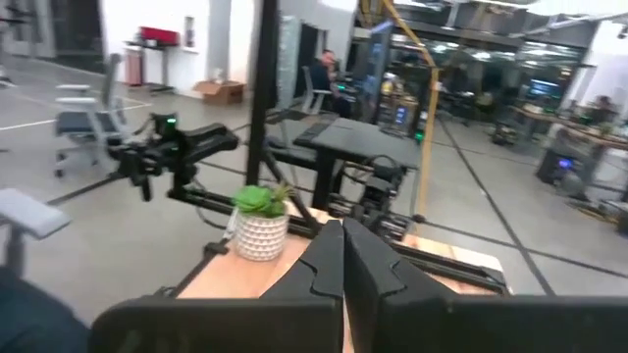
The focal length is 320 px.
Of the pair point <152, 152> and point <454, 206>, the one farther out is point <454, 206>.
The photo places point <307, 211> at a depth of 0.91 m.
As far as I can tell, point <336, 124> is 1.72 m from the camera.
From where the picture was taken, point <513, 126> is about 5.79 m away.
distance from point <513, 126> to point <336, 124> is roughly 5.47 m
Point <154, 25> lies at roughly 5.35 m from the camera.
